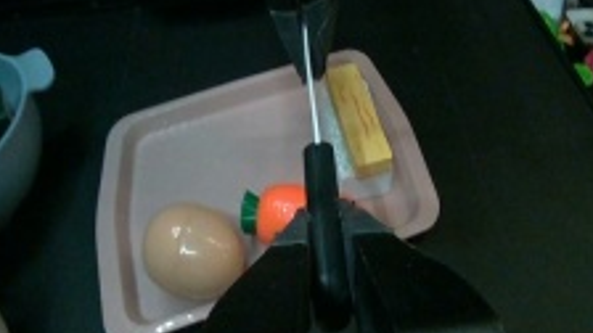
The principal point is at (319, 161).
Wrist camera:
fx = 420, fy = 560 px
Estimate the offset from the camera to the egg in m, expressed along x forward, y right, z down. (0.268, -0.082, 0.044)
